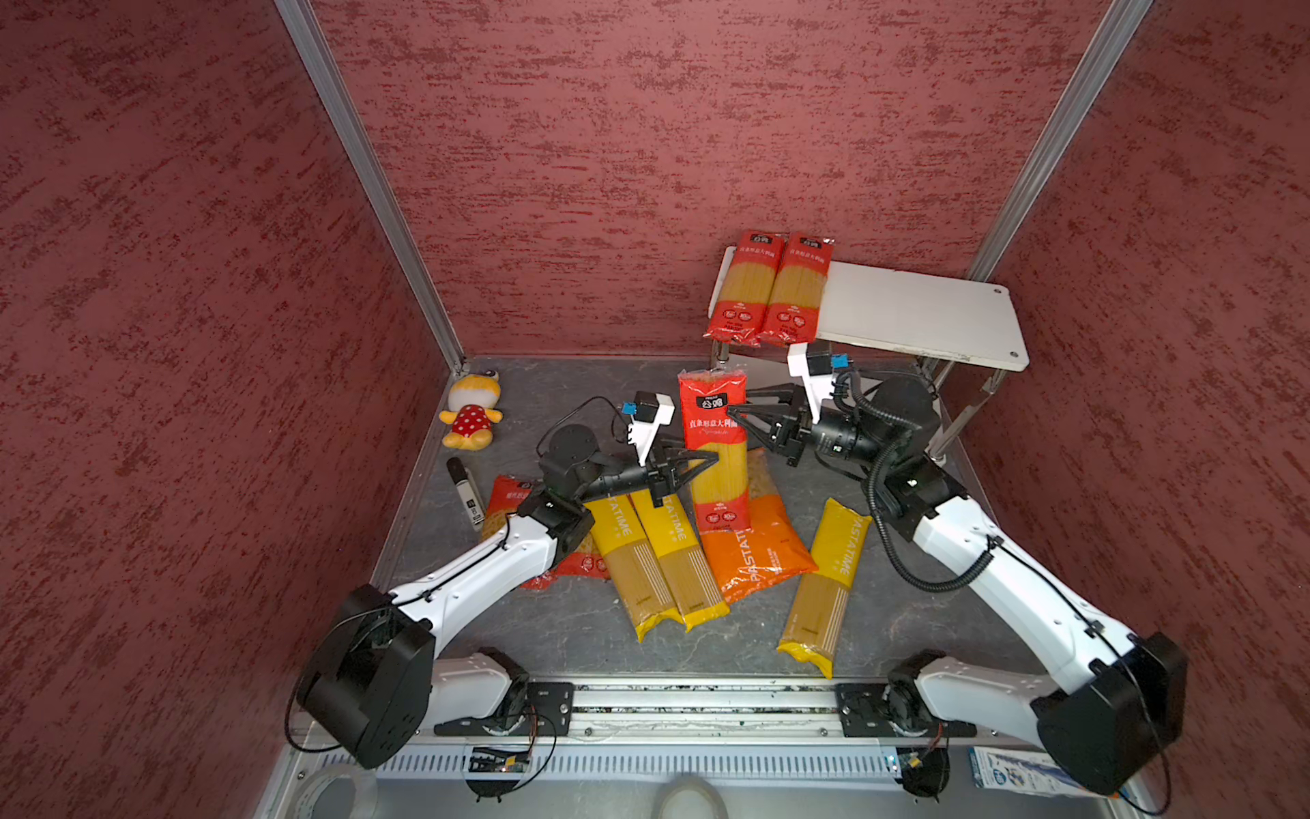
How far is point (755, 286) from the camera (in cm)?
82.4
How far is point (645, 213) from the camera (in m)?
0.960
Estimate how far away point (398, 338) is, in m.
1.020
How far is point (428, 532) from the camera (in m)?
0.944
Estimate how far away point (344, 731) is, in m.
0.416
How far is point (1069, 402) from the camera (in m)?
0.834
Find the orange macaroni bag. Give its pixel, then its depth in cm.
(769, 550), 88.2 cm
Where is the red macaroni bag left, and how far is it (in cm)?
(585, 561), 87.0 cm
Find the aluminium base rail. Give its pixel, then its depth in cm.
(644, 731), 74.2 cm
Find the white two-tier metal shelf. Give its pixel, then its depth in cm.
(928, 319), 132.7 cm
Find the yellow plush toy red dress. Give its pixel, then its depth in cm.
(472, 413), 104.4 cm
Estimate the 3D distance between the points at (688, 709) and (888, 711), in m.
0.299
